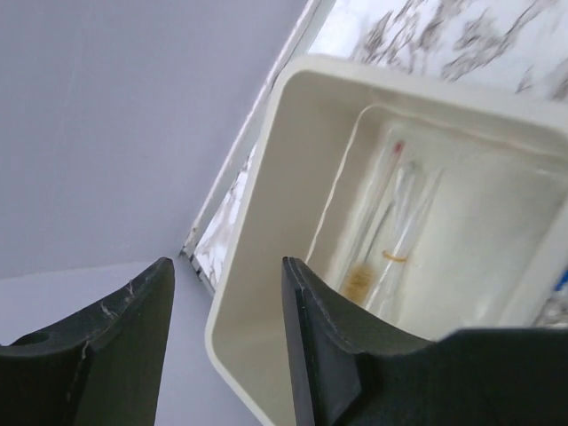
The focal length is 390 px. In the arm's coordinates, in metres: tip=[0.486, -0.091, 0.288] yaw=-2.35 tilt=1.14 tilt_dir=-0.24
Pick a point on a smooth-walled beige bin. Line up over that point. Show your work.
Smooth-walled beige bin: pixel (525, 151)
Spot straight below the gripper: (469, 243)
Offset right in the picture ~ 0.043 m
Offset up in the picture ~ 0.075 m
Picture right, in the arm's axes = (cos(yaw), sin(yaw)) = (cos(-2.35), sin(-2.35)) = (-0.703, -0.711)
Picture up, in the arm's axes = (-sin(yaw), cos(yaw)) = (0.711, -0.703)
Move = offset right * picture right + offset up * picture up = 0.043 * (-0.703, -0.711) + 0.075 * (0.711, -0.703) = (0.023, -0.083) m
New position = tip + move = (0.486, -0.091) + (0.023, -0.083) = (0.509, -0.174) m
Distance to move = sqrt(0.023**2 + (-0.083)**2) = 0.086 m
Lined up before moving (within 0.02 m)? 0.086 >= 0.02, so no
